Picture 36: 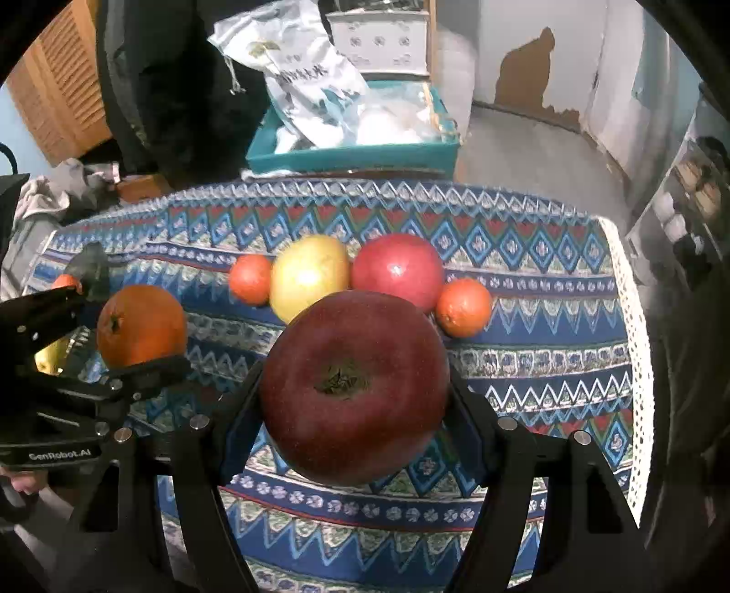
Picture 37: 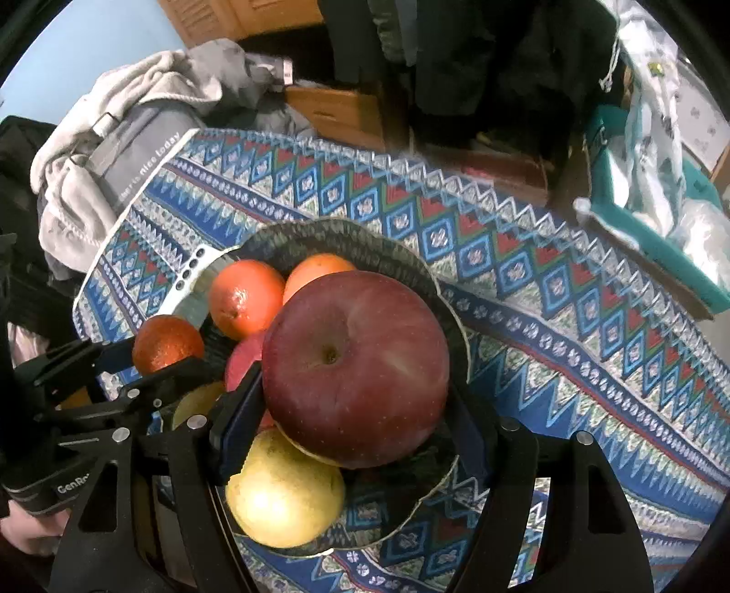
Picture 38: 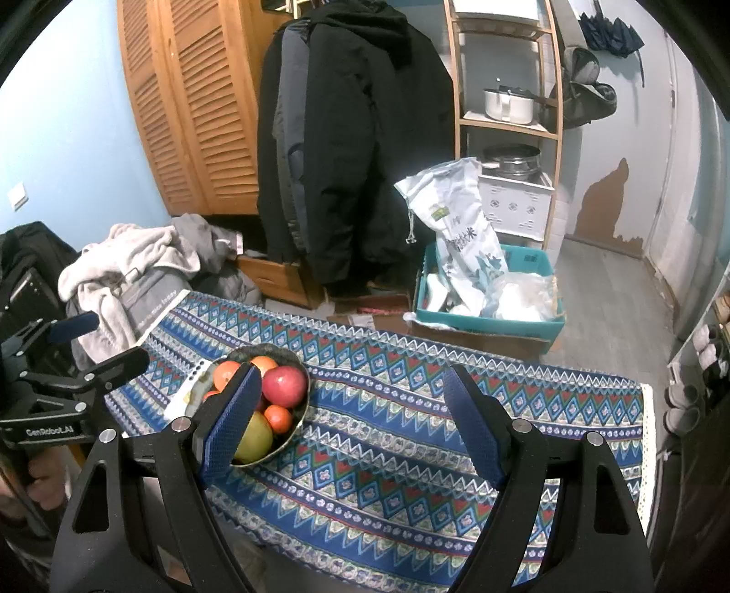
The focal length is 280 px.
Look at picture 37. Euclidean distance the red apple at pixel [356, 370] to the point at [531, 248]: 7.4 inches.
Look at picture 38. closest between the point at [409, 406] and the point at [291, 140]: The point at [409, 406].
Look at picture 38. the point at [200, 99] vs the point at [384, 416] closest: The point at [384, 416].
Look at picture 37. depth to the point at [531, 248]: 7.5 inches.
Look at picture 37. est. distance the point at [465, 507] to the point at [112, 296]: 18.8 inches.
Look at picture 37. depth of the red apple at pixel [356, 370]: 3.0 inches.
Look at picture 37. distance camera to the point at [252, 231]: 11.2 inches.
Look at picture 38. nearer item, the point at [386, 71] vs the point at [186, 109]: The point at [386, 71].
